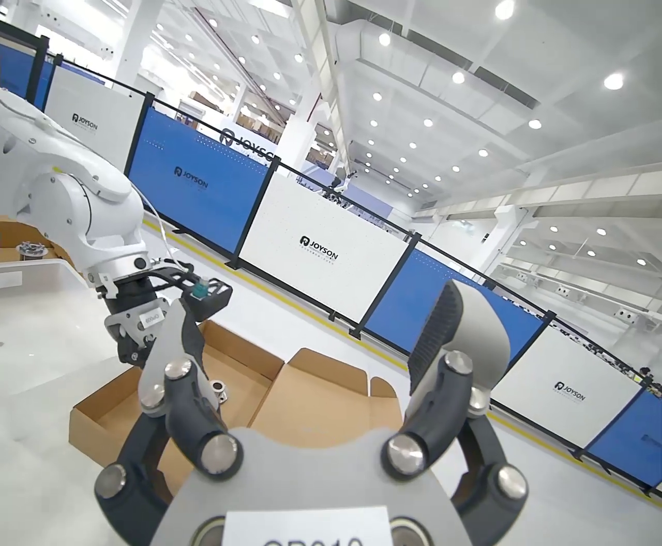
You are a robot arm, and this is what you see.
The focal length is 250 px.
- What's the camera depth reading for the spot at pixel [302, 68]?
- 3.622 m
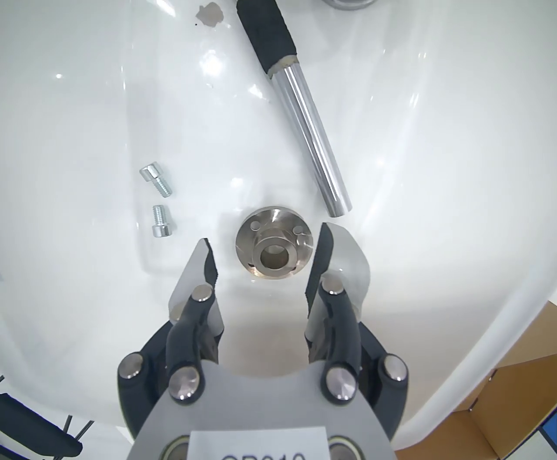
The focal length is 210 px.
- What's the camera depth reading for the spot at pixel [220, 80]?
- 0.121 m
